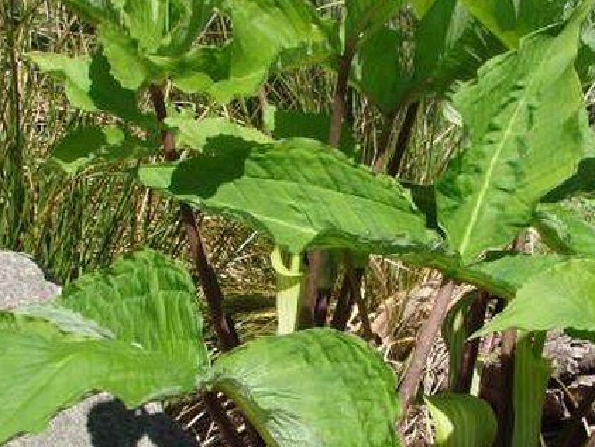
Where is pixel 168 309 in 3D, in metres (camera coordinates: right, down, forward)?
(-0.14, 0.10, 1.28)

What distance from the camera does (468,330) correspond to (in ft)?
5.22

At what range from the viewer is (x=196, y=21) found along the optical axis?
1287 mm

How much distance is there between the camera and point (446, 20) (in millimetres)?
1478

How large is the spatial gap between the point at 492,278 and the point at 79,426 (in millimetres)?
792

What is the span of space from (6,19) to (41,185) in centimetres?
44

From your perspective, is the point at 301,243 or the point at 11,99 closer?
the point at 301,243

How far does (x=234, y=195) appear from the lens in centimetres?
125

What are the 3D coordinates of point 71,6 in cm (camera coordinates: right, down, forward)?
(-27, -26, 135)

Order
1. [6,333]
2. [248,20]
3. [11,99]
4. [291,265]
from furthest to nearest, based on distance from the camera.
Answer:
[11,99]
[291,265]
[248,20]
[6,333]

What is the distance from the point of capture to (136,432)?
178 cm

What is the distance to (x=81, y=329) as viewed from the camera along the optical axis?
1.20m

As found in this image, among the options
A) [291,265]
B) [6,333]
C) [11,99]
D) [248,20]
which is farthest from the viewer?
[11,99]

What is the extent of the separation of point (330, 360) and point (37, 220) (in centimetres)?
153

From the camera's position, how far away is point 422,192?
1.55 m

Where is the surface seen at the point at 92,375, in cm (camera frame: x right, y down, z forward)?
(-19, 14, 104)

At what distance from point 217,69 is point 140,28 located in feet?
0.50

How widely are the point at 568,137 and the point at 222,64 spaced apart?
394mm

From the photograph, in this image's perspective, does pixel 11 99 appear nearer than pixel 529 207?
No

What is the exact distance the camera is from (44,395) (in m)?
1.00

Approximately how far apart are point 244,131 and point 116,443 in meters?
0.57

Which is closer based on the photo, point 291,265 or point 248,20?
point 248,20

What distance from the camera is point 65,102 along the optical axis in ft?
9.69
